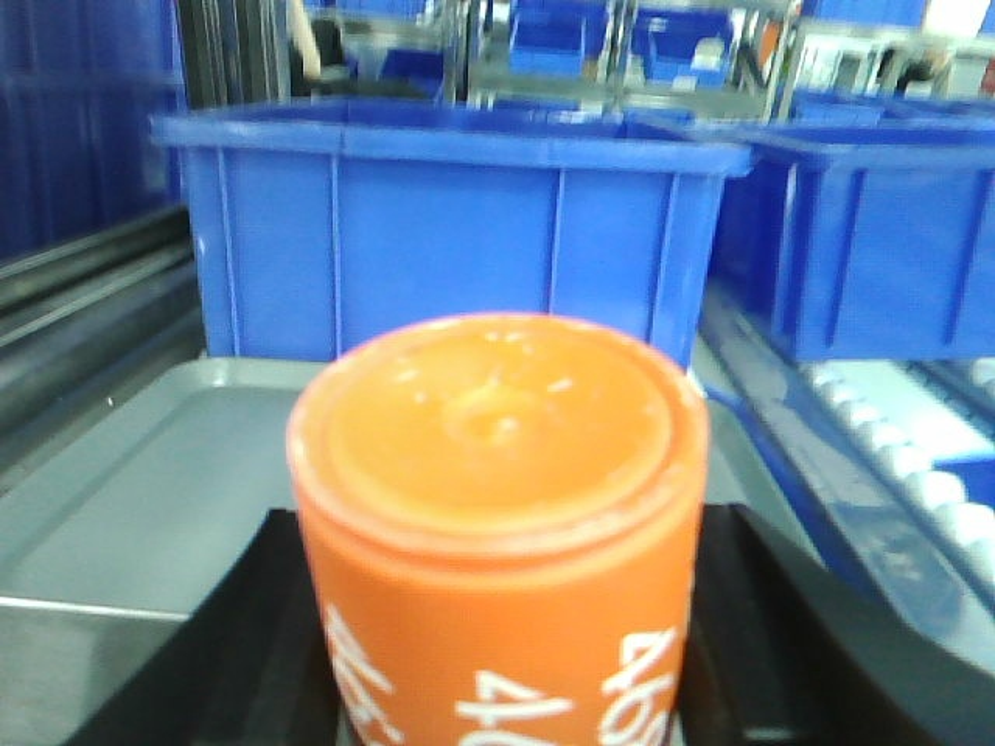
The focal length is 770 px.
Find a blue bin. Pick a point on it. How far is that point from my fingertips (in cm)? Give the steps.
Where the fingertips would meet: pixel (498, 538), depth ≈ 12.0 cm
Blue bin: pixel (353, 221), depth ≈ 48.2 cm
Forward = object depth - fingertip depth = 48.2 - 12.0 = 36.2 cm
Right of the fingertips ≈ -9.0 cm
Down from the fingertips ≈ -10.9 cm
Distance = √(forward² + right² + down²) = √(36.2² + (-9.0)² + (-10.9)²) = 38.9 cm
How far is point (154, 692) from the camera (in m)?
0.073
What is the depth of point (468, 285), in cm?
49.7
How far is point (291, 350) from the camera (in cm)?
51.6
